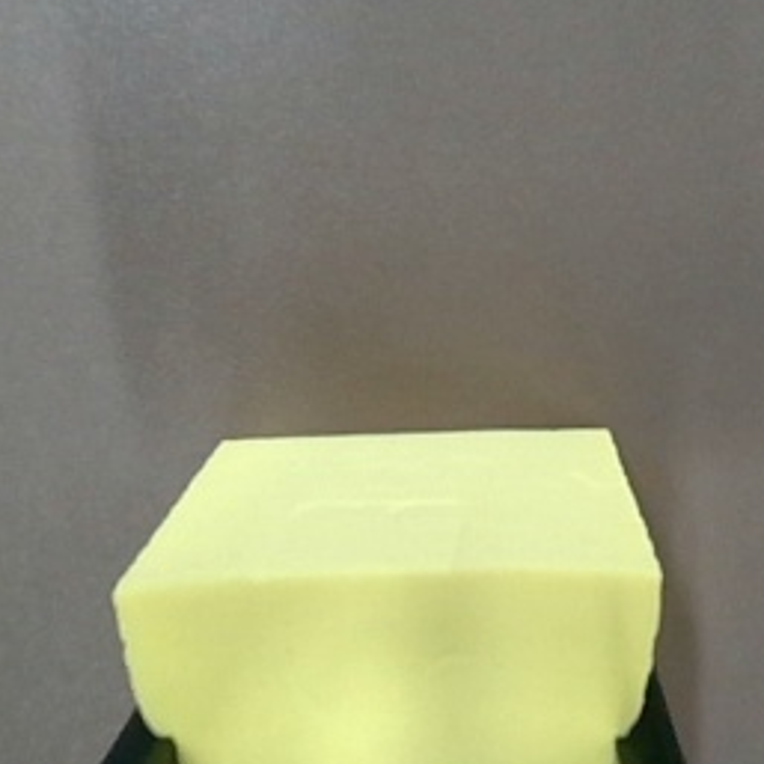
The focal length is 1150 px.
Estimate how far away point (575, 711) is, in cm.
12.7
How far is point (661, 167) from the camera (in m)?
0.182
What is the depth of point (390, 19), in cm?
17.8
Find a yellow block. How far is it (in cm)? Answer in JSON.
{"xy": [387, 634], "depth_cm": 12.6}
